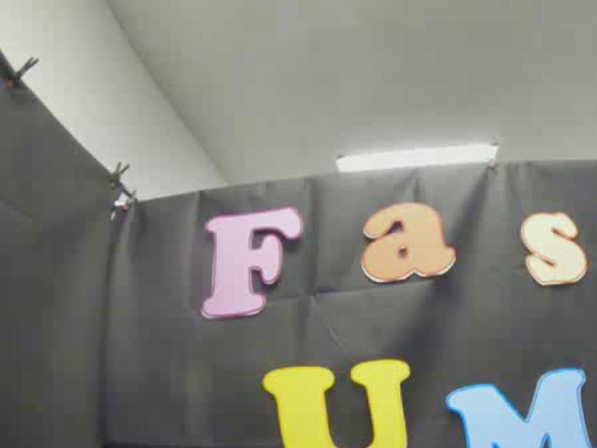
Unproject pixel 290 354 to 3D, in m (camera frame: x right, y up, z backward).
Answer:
(-0.038, -0.398, -1.132)

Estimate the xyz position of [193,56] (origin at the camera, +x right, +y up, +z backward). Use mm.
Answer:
(-832, 1282, -2689)

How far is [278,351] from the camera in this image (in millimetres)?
1146

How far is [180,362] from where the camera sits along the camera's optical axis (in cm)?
119.8

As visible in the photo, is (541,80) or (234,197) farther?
(541,80)

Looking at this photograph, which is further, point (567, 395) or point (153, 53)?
point (153, 53)

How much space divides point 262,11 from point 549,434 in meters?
2.71

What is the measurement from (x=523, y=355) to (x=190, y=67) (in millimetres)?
2833

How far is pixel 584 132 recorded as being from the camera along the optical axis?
2.48 m

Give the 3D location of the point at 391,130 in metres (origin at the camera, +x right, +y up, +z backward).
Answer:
(0.635, 0.778, -3.004)

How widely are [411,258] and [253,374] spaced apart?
1.956 feet

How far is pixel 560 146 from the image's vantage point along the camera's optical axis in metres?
2.68

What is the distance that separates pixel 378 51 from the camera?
2415 millimetres

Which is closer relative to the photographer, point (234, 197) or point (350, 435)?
point (350, 435)

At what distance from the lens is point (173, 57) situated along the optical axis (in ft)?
8.90

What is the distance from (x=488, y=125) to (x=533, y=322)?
85.26 inches

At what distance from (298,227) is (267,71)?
180.2 centimetres

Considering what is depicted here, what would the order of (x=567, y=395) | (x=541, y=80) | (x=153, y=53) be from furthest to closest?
1. (x=153, y=53)
2. (x=541, y=80)
3. (x=567, y=395)

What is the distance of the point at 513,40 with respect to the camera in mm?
2068

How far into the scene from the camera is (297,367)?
1.10m

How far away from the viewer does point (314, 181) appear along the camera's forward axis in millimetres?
1495

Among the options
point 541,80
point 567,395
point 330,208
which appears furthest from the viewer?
point 541,80

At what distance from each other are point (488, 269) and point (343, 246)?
446 millimetres
